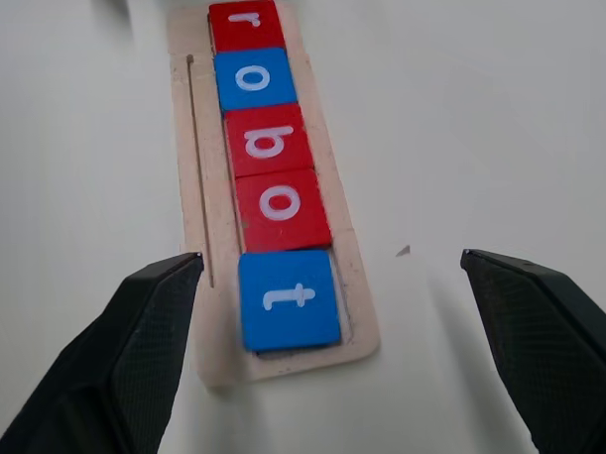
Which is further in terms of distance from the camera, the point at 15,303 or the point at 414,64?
the point at 414,64

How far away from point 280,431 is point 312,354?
0.084 feet

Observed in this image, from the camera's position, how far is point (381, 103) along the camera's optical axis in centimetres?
17.6

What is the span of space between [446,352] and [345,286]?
42mm

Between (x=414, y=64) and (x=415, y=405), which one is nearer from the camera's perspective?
(x=415, y=405)

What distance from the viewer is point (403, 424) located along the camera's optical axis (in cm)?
12.6

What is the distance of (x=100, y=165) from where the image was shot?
0.500 feet

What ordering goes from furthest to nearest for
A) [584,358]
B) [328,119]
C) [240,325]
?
[328,119]
[240,325]
[584,358]

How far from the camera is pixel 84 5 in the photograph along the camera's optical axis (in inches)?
7.23

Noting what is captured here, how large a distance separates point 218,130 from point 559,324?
0.429ft

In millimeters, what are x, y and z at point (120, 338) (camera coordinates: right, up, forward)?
(-30, -18, 62)

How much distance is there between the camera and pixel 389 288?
0.144 meters

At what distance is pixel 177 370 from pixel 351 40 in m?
0.170

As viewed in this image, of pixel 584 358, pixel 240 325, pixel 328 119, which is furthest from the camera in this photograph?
pixel 328 119

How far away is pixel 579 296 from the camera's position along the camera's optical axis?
7.1 centimetres

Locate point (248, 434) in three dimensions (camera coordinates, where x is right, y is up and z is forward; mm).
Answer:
(-17, -65, 120)

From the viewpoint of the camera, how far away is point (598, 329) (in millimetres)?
63

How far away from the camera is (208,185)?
147 millimetres

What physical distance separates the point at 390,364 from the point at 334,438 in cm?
3.0

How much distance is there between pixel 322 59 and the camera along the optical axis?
18.3cm

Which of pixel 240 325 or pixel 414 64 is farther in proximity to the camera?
pixel 414 64

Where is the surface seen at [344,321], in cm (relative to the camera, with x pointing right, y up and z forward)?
(1.4, -3.2, 13.3)
